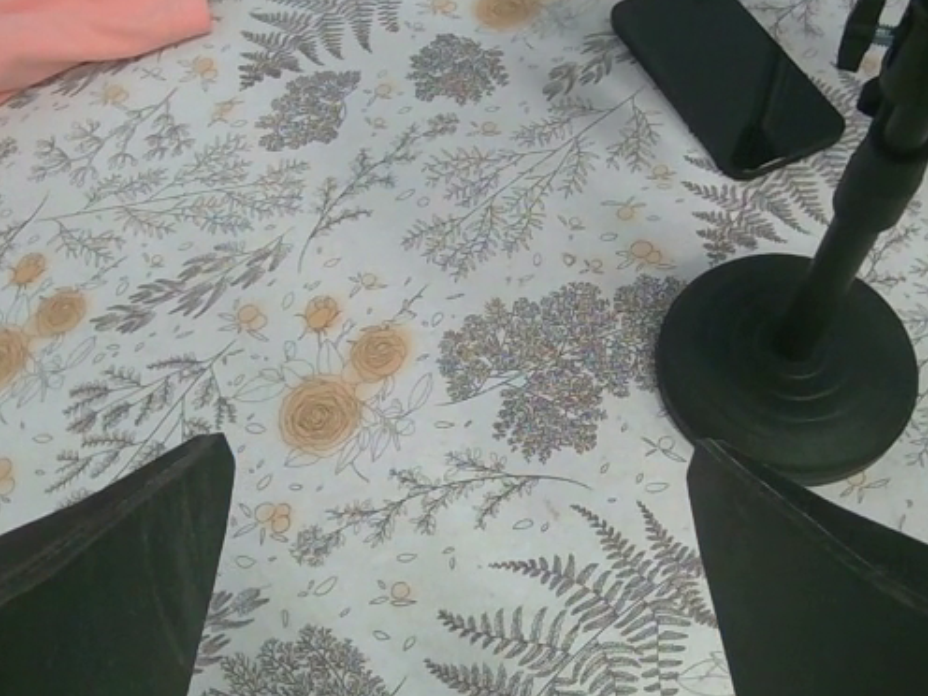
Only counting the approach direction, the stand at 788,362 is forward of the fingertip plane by 138 mm.
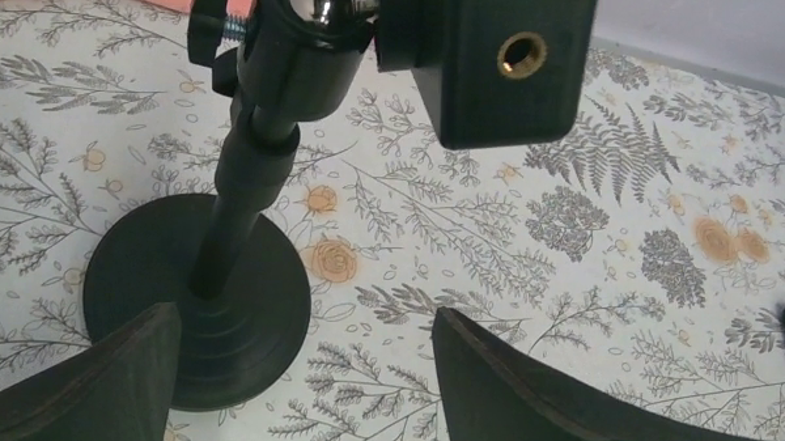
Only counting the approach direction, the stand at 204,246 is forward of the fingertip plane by 66 mm.
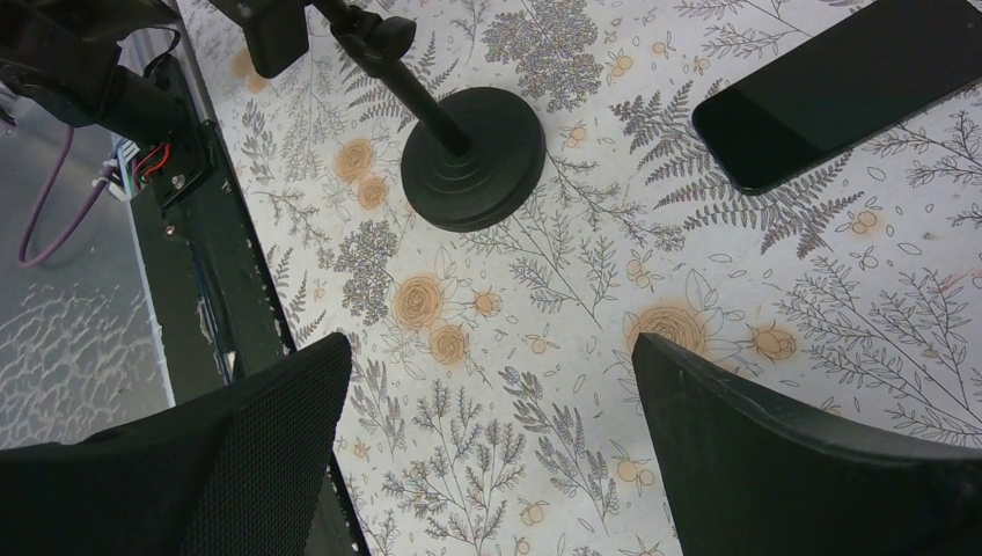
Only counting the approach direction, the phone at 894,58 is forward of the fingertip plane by 193 mm.
